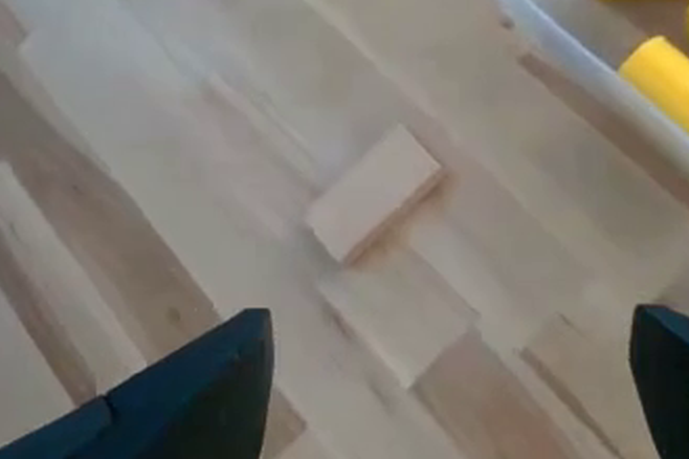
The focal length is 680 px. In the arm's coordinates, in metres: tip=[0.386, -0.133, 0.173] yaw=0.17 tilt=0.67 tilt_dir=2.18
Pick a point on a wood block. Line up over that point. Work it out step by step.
Wood block: at (392, 177)
Where the gripper would land: (560, 365)
Gap right in the image ≈ -0.065 m
Gap up in the image ≈ 0.080 m
Image right, in the arm's axes = (cos(yaw), sin(yaw)) = (cos(0.17), sin(0.17)) = (0.986, 0.169)
Image up, in the arm's axes = (-sin(yaw), cos(yaw)) = (-0.169, 0.986)
Move = gap right · image right + gap up · image up = -0.065 · (0.986, 0.169) + 0.080 · (-0.169, 0.986) = (-0.078, 0.068) m
New position = tip + move = (0.386, -0.133) + (-0.078, 0.068) = (0.308, -0.065) m
Distance to move = √((-0.078)² + 0.068²) = 0.103 m
Lined up to begin with (within 0.02 m)? 0.103 ≥ 0.02, so no
